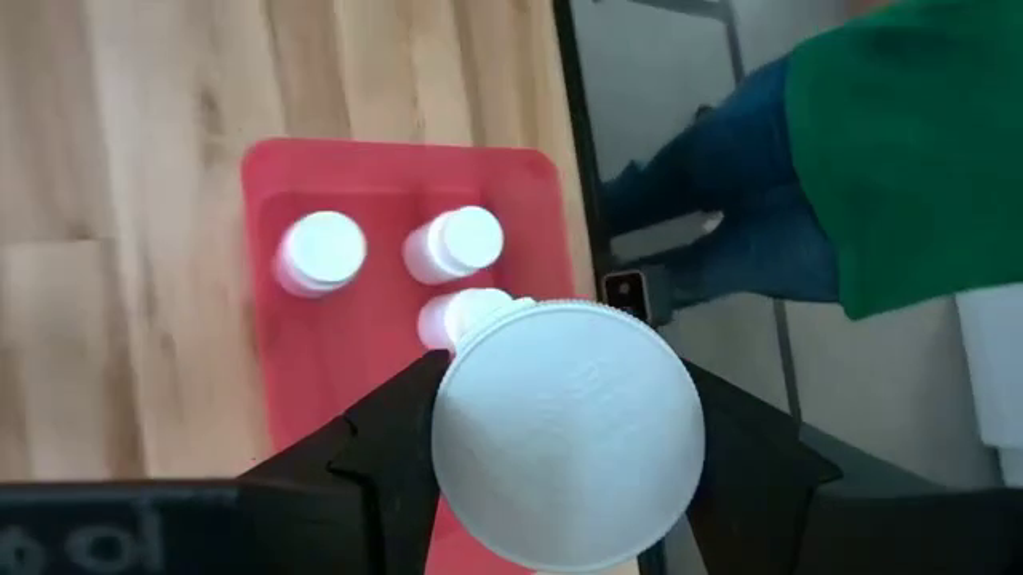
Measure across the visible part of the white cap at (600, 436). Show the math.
True size ≈ 4.5 cm
Endpoints: (432, 436), (704, 436)
Size in the image = 704 - 432 = 272 px
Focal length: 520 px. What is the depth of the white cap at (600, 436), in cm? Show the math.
Distance from the camera = focal length × true size / size in the image = 520 × 4.5 / 272 = 8.6 cm
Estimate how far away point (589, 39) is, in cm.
171.3
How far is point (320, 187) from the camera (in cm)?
32.2
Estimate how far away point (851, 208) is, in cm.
70.6
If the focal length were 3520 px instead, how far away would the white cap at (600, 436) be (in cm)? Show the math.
Distance from the camera = focal length × true size / size in the image = 3520 × 4.5 / 272 = 58.2 cm
